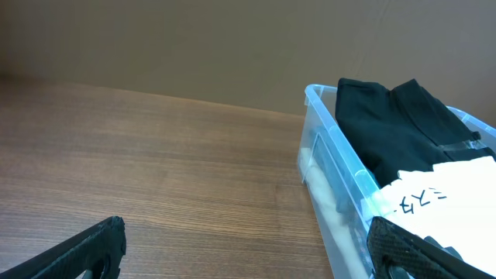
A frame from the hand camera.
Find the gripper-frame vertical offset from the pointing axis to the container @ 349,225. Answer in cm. down: 12.1
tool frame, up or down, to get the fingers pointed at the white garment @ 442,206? down
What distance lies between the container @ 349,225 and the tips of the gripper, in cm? 20.2
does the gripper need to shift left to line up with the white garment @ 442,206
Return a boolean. false
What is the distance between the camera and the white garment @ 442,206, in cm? 20.6
